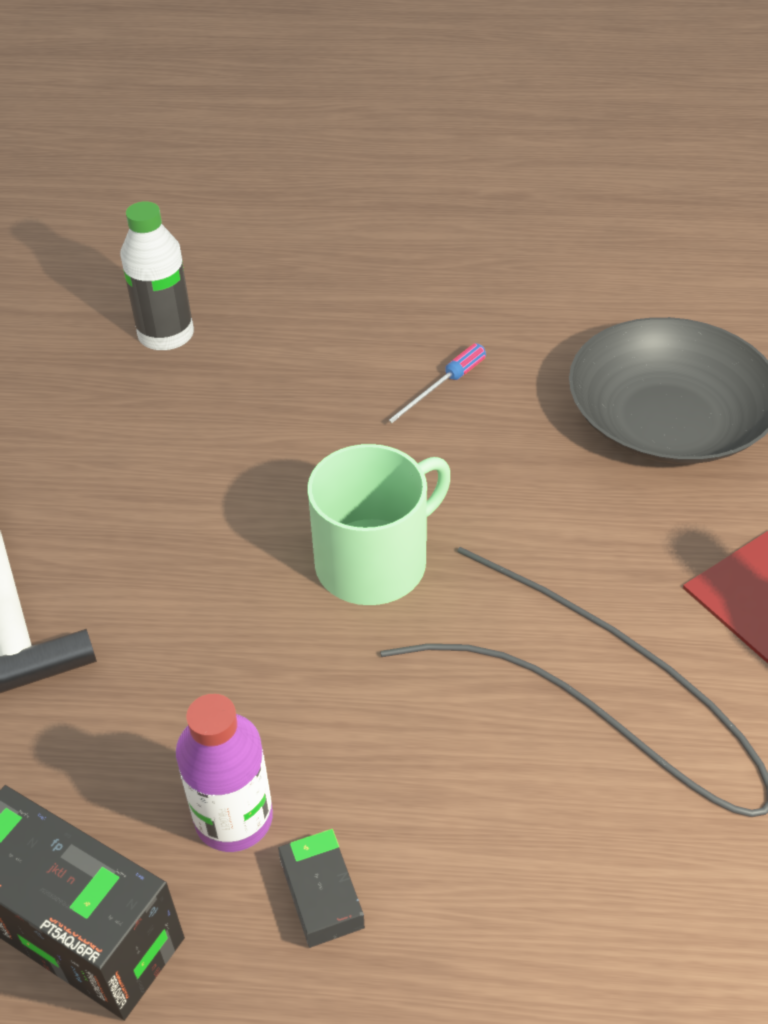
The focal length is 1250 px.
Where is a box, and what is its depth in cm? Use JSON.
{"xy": [82, 906], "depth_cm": 73.2}
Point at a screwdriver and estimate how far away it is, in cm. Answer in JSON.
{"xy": [452, 372], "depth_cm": 114.5}
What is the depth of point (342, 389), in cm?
115.1
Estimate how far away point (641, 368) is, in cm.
114.8
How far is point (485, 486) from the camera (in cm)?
106.5
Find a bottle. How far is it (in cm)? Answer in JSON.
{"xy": [155, 280], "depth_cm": 113.3}
